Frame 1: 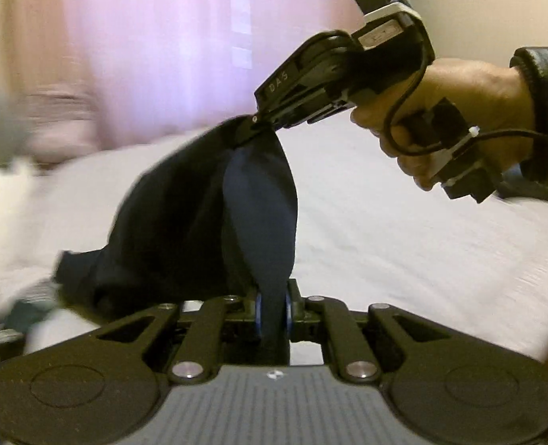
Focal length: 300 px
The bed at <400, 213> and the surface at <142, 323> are 81.3 centimeters apart.
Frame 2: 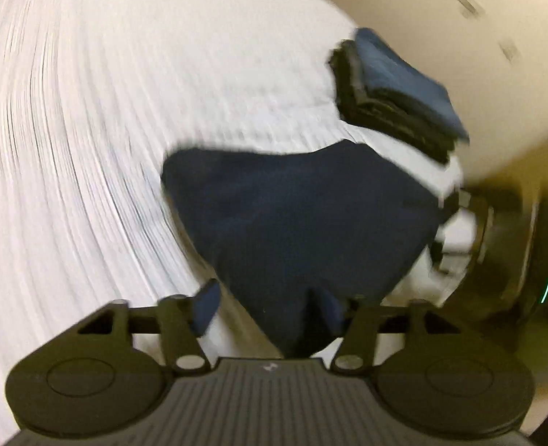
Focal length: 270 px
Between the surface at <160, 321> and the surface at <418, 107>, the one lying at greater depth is the surface at <418, 107>.
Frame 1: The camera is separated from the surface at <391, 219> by 77.1 centimeters.
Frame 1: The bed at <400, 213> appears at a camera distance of 79.1 centimeters.
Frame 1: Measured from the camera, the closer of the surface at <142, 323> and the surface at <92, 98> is the surface at <142, 323>.
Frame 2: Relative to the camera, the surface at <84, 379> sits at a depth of 4.6 centimeters.
